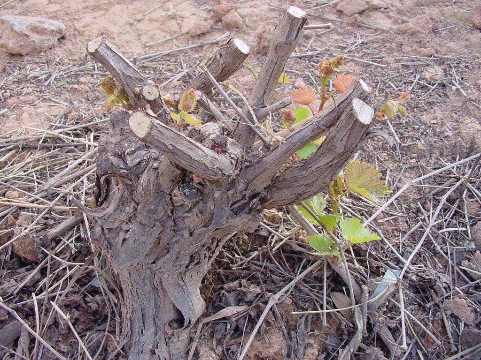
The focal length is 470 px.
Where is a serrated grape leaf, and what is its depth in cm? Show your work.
Position in the image: (364, 180)
Opposite edges: (345, 166), (385, 194)
Apparent span = sqrt((385 - 345)^2 + (194 - 166)^2) = 49 px
True span ≈ 5.1 cm
Distance from the camera = focal length * true span / apparent span = 470 * 5.1 / 49 = 48.9 cm
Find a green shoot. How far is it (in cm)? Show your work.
Position in the image: (333, 220)
Opposite edges: (313, 253), (371, 166)
Apparent span = sqrt((371 - 313)^2 + (253 - 166)^2) = 105 px
True span ≈ 11.6 cm
Distance from the camera = focal length * true span / apparent span = 470 * 11.6 / 105 = 51.9 cm
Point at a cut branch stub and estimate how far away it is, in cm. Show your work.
Position in the image: (273, 66)
Opposite edges: (240, 143), (298, 8)
Apparent span = sqrt((298 - 240)^2 + (143 - 8)^2) = 147 px
True span ≈ 15.1 cm
Distance from the camera = focal length * true span / apparent span = 470 * 15.1 / 147 = 48.3 cm
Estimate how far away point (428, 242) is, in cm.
60.4
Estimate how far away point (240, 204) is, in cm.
46.2
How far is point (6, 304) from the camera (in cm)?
55.2
